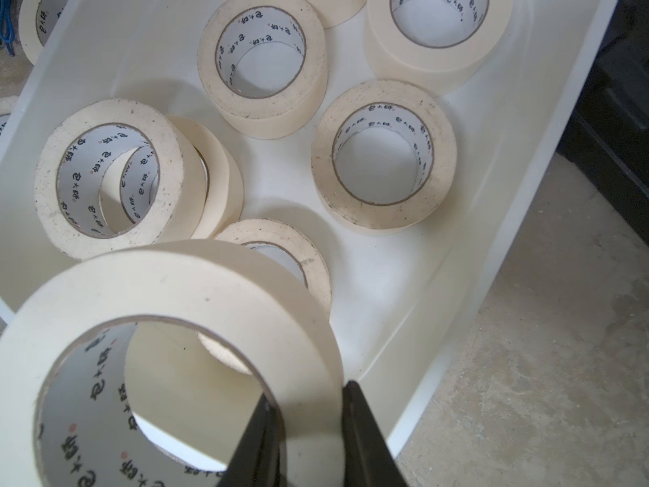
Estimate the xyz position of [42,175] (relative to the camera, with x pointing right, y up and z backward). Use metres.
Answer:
(-0.210, 0.047, -0.190)

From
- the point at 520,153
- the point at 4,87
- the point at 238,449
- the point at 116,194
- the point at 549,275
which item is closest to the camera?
the point at 238,449

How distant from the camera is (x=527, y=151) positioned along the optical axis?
176mm

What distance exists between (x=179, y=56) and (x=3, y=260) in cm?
21.8

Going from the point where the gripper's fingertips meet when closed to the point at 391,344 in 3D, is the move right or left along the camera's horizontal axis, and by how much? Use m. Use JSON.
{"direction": "right", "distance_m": 0.057}

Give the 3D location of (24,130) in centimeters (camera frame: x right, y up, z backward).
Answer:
(-21.4, 7.5, -18.2)

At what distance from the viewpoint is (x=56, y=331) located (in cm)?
7.6

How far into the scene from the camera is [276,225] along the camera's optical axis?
0.220 m

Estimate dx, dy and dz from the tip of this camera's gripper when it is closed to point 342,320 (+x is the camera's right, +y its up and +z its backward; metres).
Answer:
(0.021, -0.015, -0.154)

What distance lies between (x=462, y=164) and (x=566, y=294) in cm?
13.8

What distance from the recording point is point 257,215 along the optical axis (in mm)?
258

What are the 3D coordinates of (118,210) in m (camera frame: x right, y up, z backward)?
(-0.179, 0.026, -0.226)

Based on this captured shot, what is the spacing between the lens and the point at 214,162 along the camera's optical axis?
22.7cm

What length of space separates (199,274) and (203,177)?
16.6 cm

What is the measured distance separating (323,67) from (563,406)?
337 millimetres

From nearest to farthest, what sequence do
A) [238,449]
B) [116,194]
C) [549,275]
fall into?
[238,449] → [116,194] → [549,275]

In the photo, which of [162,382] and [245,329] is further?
[162,382]

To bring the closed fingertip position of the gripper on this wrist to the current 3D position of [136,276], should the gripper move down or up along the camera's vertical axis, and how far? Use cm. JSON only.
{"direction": "up", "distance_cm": 4.2}

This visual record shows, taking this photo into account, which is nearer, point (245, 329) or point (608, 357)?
point (245, 329)

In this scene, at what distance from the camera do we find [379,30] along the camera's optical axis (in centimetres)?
23.2

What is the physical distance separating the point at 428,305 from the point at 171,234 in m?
0.191

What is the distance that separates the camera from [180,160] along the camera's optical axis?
0.190 meters

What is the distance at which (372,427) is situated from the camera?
7.4 centimetres

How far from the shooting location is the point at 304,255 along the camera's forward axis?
0.218m

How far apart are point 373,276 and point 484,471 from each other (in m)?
0.179

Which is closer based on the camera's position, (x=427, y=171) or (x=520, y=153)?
(x=520, y=153)

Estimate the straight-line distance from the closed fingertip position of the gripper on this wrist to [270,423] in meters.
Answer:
0.023
